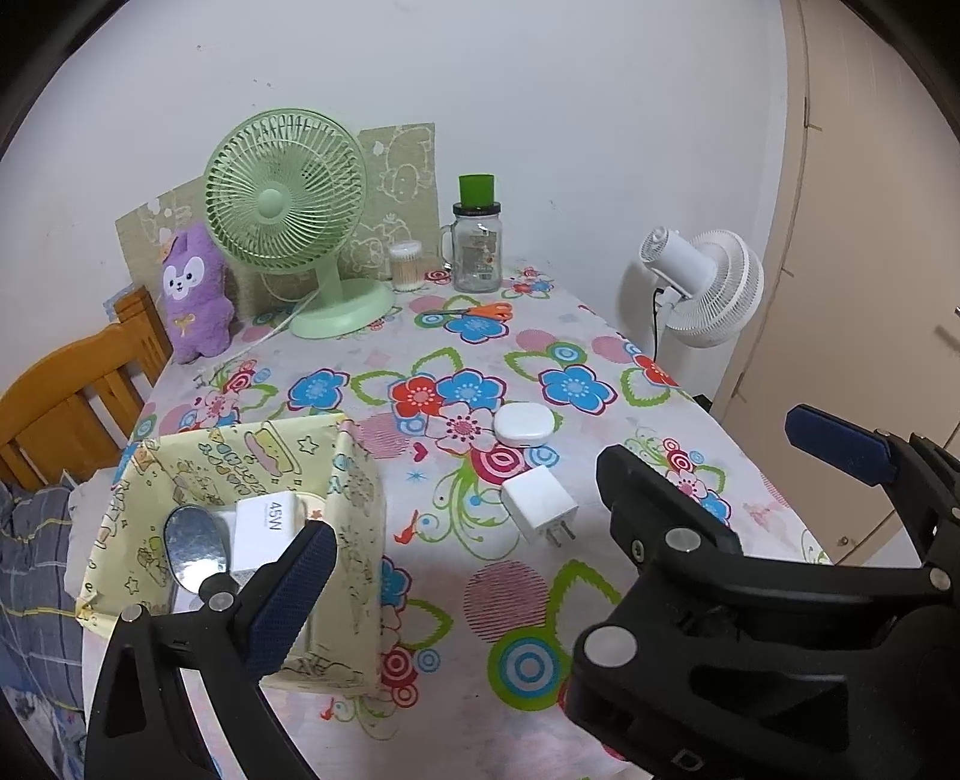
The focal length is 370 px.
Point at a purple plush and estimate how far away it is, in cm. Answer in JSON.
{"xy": [195, 294], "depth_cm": 41.2}
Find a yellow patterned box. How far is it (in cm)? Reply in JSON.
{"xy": [354, 480], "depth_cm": 20.2}
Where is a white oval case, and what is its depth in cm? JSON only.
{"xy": [524, 423], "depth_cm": 32.4}
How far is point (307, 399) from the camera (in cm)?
38.2
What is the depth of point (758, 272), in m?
0.55
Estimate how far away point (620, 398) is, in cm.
37.1
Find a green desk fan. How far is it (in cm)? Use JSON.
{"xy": [288, 210], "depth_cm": 31.8}
